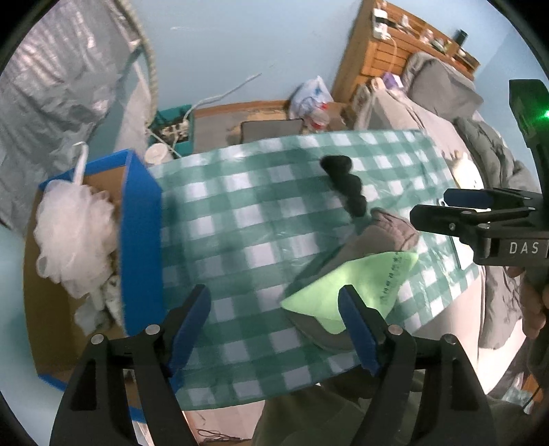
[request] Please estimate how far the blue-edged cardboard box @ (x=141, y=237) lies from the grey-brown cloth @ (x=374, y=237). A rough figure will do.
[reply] 0.28 metres
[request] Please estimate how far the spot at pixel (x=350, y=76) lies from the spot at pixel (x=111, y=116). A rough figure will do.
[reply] 1.24 metres
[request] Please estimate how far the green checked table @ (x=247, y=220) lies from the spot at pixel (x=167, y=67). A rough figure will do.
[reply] 1.11 metres
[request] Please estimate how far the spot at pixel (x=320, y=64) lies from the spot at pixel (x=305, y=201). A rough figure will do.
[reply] 1.19 metres
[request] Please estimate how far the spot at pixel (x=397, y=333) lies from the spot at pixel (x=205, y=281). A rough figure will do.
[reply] 0.24 metres
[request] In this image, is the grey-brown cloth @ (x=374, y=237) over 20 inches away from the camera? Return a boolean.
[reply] false
